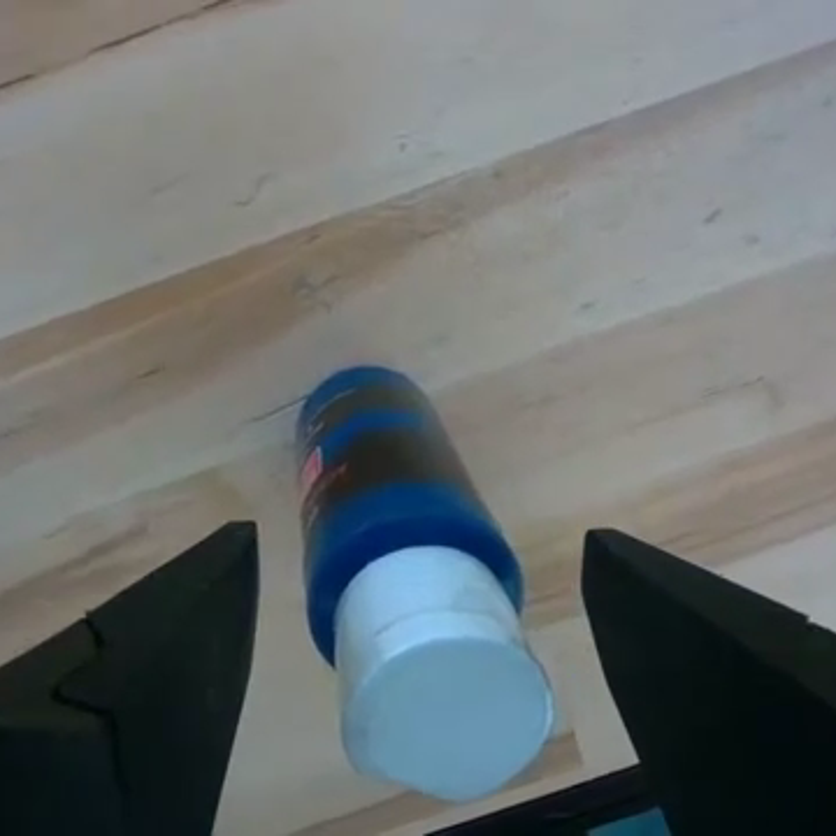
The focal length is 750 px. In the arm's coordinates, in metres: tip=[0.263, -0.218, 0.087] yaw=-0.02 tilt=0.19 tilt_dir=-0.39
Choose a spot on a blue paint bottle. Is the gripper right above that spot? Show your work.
Blue paint bottle: at (395, 498)
Spot straight below the gripper: (424, 555)
Error right in the picture ~ -0.003 m
Error up in the picture ~ 0.005 m
Picture right, in the arm's axes = (cos(yaw), sin(yaw)) = (cos(-0.02), sin(-0.02)) = (1.000, -0.020)
Picture up, in the arm's axes = (-sin(yaw), cos(yaw)) = (0.020, 1.000)
Move = error right * picture right + error up * picture up = -0.003 * (1.000, -0.020) + 0.005 * (0.020, 1.000) = (-0.003, 0.005) m
Target = tip + move = (0.263, -0.218) + (-0.003, 0.005) = (0.260, -0.213) m
Distance to move = sqrt((-0.003)**2 + 0.005**2) = 0.006 m
Lined up (within 0.02 m)? 0.006 < 0.02, so yes
